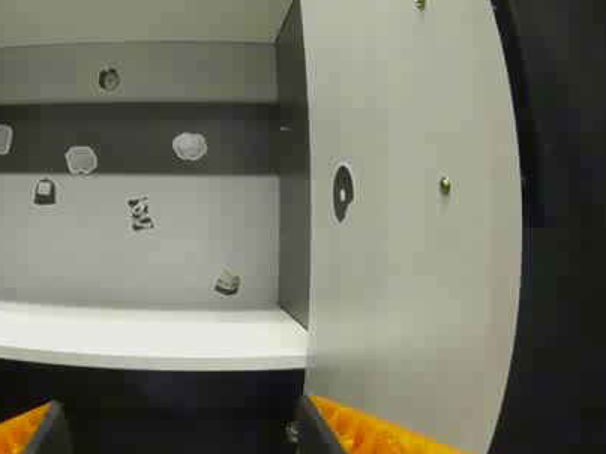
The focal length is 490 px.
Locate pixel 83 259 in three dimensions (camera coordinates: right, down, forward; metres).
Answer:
(-0.304, 0.058, 0.619)

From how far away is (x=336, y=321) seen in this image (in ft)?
1.136

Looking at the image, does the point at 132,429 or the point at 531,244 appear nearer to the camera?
the point at 132,429

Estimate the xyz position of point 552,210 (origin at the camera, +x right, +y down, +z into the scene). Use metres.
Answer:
(0.506, -0.022, 0.864)

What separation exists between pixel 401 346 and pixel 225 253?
0.448 meters

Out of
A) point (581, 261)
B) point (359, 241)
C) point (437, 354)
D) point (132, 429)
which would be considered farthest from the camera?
point (581, 261)

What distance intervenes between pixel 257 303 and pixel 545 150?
0.666 metres

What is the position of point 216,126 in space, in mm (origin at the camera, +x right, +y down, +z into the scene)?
(-120, -162, 658)

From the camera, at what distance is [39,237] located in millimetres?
604

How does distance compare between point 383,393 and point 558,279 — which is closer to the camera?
point 383,393

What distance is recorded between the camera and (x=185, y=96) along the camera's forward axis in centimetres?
64.7

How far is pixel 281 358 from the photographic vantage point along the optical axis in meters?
0.407

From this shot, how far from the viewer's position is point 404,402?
0.233 metres

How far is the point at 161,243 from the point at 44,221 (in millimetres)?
174

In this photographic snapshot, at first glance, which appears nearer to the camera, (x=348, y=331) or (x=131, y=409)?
(x=348, y=331)

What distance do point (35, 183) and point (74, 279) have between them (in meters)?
0.169

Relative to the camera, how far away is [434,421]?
0.203m

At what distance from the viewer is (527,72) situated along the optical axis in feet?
2.985

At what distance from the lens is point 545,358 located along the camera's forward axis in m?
0.828

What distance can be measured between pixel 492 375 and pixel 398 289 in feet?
0.297

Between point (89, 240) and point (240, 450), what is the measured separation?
38.6 centimetres

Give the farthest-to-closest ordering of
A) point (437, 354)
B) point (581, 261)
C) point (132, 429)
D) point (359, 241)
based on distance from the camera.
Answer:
point (581, 261) → point (132, 429) → point (359, 241) → point (437, 354)

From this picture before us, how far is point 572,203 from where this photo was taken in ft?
2.701
